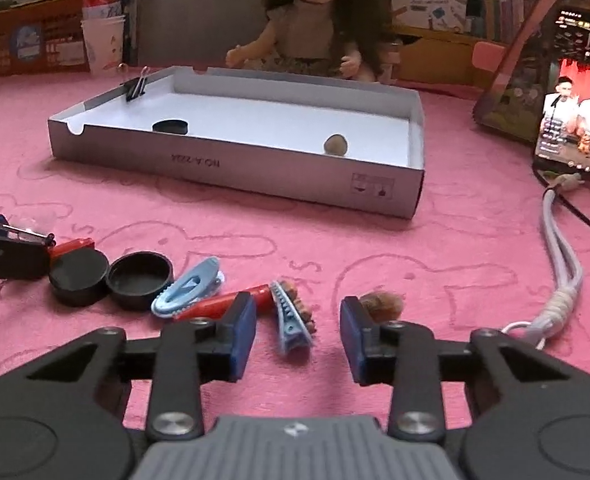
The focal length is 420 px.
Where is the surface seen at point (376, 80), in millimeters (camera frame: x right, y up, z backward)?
(112, 217, -538)

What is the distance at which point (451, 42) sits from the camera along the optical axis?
549 mm

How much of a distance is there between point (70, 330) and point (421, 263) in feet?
0.614

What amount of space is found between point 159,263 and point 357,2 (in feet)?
1.516

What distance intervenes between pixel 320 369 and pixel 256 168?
15.1cm

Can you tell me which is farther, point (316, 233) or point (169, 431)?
point (316, 233)

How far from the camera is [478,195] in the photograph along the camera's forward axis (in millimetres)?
303

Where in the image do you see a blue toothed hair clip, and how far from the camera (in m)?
[295, 317], 0.171 m

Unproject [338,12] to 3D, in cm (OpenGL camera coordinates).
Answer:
(5.8, 30.3, -50.1)

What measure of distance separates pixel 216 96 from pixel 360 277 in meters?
0.351

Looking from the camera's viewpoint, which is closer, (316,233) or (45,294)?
(45,294)

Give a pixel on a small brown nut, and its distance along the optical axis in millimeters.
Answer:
(384, 303), 179 millimeters

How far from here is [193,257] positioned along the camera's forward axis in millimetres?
226

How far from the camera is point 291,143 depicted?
0.365m

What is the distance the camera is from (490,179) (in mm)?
327

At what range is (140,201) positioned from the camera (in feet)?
0.884

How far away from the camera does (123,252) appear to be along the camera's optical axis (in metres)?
0.225

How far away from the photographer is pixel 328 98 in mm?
457

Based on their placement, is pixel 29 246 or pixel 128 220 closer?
pixel 29 246
